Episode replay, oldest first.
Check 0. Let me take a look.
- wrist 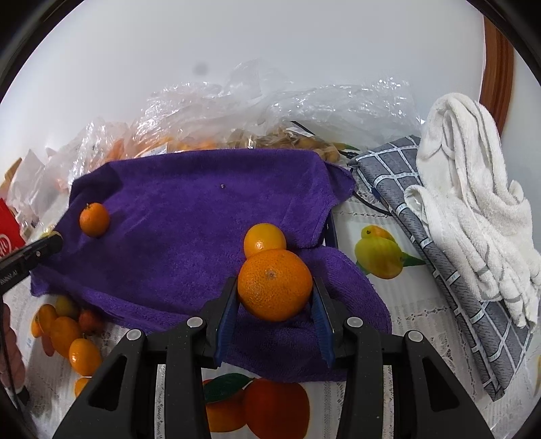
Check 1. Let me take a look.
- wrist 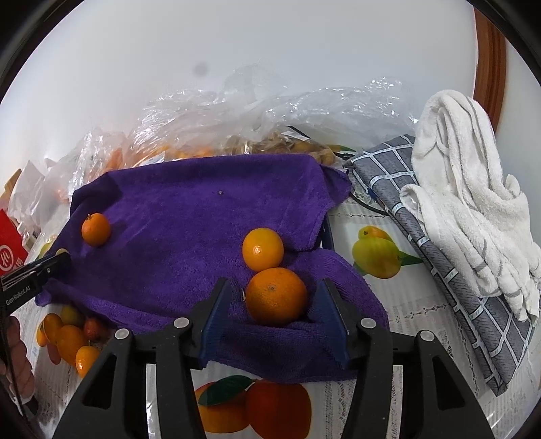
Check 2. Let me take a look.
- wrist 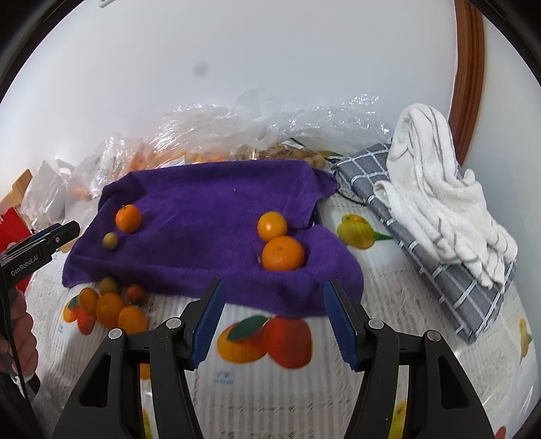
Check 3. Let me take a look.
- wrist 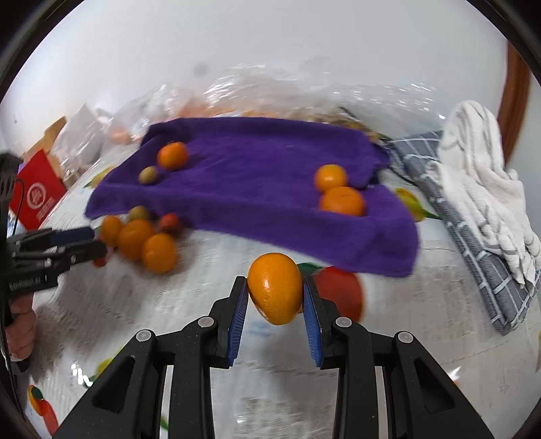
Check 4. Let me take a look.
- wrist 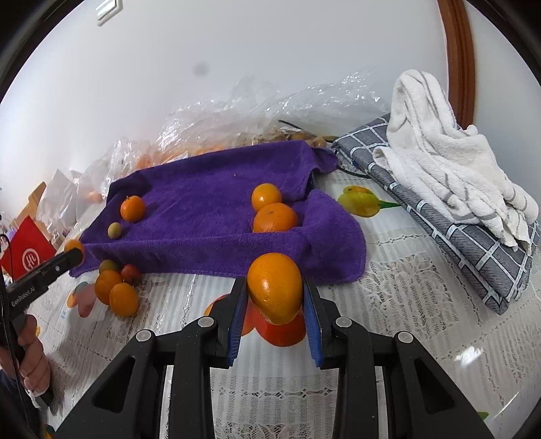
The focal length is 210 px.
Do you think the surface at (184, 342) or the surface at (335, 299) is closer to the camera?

surface at (184, 342)

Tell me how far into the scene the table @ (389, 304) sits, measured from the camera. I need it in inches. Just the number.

5.3

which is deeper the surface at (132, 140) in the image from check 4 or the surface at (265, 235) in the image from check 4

surface at (132, 140) in the image from check 4

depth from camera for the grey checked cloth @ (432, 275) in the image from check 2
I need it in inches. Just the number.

6.7

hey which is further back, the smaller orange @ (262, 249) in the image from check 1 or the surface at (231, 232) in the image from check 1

surface at (231, 232) in the image from check 1

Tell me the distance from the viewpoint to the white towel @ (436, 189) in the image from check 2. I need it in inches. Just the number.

7.3

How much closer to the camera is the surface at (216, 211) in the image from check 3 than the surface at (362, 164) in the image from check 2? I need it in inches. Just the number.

4.6

